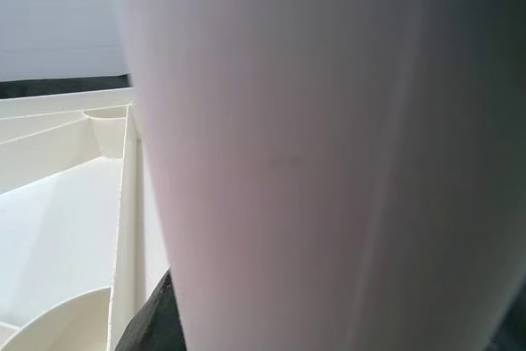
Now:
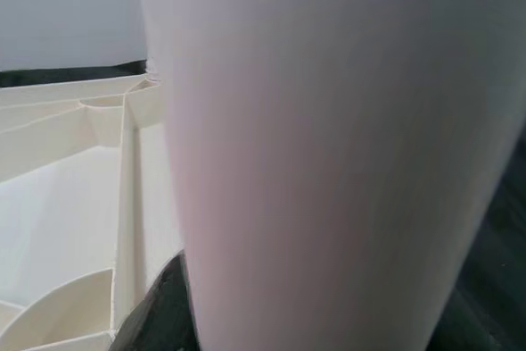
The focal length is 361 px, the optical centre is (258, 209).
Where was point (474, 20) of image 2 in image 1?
out of view
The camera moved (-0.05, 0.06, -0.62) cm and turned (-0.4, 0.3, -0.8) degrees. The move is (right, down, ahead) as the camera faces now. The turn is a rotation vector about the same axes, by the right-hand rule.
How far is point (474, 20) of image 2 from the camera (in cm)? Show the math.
Same point in image 1: out of view, so can't triangulate
Estimated depth ≈ 3.8 cm
